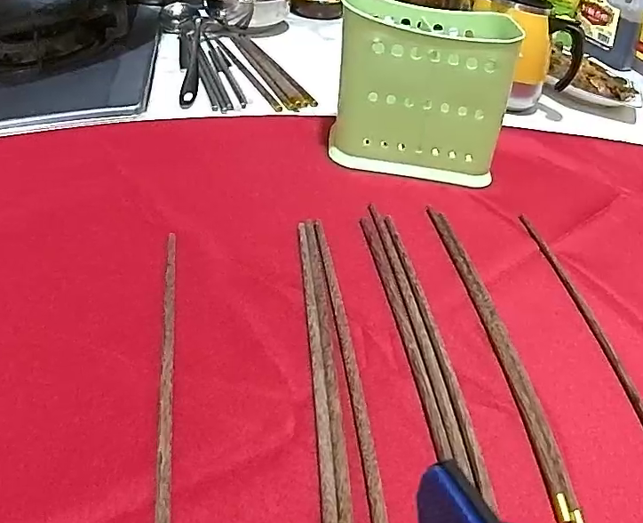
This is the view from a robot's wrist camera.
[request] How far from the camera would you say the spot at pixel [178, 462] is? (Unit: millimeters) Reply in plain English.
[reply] The estimated depth of the spot at pixel [178, 462] from the camera is 239 mm.
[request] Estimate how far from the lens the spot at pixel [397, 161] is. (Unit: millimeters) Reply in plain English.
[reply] The depth of the spot at pixel [397, 161] is 449 mm.
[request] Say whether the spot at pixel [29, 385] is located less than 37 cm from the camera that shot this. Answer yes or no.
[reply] yes
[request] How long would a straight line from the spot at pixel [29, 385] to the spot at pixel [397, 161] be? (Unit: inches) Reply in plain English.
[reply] Straight-line distance, the spot at pixel [29, 385] to the spot at pixel [397, 161]: 12.9 in.
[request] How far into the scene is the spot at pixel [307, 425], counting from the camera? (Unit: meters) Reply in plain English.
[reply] In this image, the depth of the spot at pixel [307, 425] is roughly 0.264 m.
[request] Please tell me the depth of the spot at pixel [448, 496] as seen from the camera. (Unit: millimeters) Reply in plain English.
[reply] The spot at pixel [448, 496] lies at roughly 97 mm from the camera.
